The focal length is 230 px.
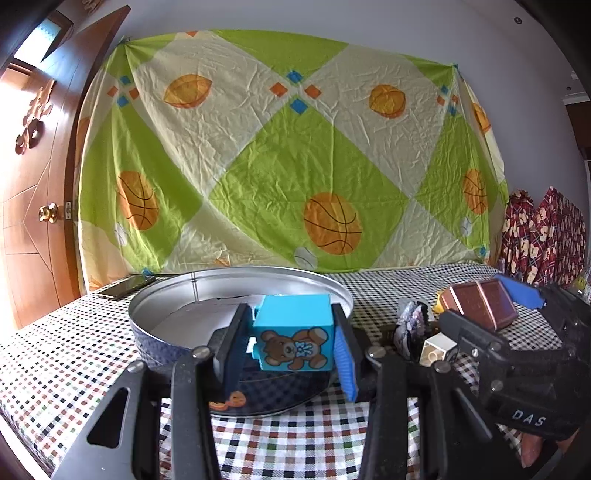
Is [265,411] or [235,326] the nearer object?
[235,326]

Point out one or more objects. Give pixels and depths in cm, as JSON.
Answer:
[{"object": "round tin", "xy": [163, 295], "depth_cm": 30.1}, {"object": "blue bear block", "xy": [294, 338], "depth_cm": 10.0}]

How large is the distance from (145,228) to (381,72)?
0.82 metres

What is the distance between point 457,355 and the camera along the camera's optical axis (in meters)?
0.18

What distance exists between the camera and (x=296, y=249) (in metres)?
0.58

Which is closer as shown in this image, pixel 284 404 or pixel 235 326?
pixel 235 326

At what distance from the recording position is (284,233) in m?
0.56

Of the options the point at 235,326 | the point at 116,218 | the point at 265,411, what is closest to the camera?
the point at 235,326

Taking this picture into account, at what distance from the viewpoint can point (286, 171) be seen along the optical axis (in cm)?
51.7

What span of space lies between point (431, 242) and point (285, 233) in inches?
17.66

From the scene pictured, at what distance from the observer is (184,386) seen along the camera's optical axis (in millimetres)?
54

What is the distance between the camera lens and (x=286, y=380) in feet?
0.49

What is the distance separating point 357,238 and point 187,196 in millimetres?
452

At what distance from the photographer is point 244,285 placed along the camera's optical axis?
393mm

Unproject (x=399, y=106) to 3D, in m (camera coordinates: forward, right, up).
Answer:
(0.512, 0.328, 0.436)

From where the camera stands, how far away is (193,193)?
20.52 inches

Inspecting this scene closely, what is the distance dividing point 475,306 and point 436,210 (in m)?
0.59

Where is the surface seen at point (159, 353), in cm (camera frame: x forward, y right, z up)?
(14.2, -10.1, -7.8)
